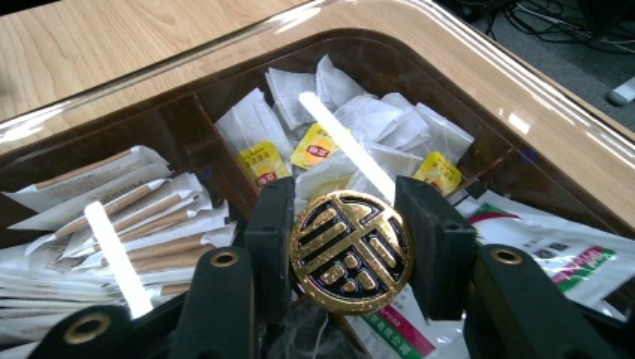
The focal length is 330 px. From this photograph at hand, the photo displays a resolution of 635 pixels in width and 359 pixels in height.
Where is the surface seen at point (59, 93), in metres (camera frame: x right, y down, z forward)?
(-0.202, -0.067, 0.253)

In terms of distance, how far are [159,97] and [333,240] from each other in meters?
0.138

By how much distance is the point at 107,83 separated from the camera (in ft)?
0.857

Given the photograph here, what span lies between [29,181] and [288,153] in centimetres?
12.6

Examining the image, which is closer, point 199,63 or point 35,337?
point 35,337

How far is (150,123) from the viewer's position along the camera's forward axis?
17.6cm

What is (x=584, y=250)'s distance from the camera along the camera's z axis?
0.454 feet

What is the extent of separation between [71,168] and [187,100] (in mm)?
67

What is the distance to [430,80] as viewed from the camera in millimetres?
196

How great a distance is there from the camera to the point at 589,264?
0.133 m

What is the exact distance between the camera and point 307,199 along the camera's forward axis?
0.535 feet

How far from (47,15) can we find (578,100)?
48.5 cm

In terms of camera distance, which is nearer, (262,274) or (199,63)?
(262,274)

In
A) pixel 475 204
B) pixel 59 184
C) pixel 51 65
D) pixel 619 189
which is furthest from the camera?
pixel 51 65

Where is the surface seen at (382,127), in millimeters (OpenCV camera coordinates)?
(36, -29, 181)

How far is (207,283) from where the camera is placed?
0.061m

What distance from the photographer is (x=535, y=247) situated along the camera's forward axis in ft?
0.482

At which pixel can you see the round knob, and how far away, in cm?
[349, 252], 8.5 cm
